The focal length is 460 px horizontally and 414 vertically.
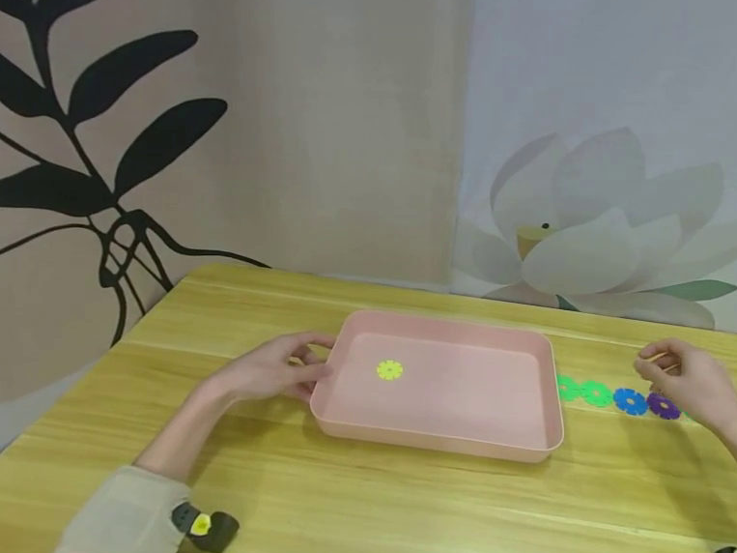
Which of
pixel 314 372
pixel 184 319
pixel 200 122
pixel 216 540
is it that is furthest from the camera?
pixel 184 319

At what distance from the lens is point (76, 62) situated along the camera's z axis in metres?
0.503

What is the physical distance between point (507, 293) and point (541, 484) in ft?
1.012

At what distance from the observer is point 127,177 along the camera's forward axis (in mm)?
607

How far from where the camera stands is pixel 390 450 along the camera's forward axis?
49.7 centimetres

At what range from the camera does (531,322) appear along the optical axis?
655 mm

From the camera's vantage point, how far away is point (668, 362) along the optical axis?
0.491 m

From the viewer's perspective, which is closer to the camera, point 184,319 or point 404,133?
point 404,133

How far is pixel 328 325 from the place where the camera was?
25.70 inches

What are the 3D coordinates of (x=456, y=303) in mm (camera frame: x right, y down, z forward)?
(133, 46, 689)

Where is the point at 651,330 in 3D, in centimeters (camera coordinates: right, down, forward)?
(42.7, 9.2, 64.8)

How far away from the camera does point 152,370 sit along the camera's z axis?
23.63 inches

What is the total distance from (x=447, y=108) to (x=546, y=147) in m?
0.130

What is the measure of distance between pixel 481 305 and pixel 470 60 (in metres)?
0.379

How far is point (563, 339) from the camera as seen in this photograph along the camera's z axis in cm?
60.2

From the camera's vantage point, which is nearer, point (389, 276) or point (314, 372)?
point (314, 372)

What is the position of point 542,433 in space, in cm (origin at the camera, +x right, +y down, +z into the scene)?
(19.2, 19.3, 49.9)

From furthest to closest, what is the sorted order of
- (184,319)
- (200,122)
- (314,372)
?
(184,319) > (200,122) > (314,372)

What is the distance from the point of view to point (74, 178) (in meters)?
0.557

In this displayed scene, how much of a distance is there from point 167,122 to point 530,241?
48.8 centimetres

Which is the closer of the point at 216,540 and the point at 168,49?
the point at 216,540

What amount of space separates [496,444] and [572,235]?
0.315 m

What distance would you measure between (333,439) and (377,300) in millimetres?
245
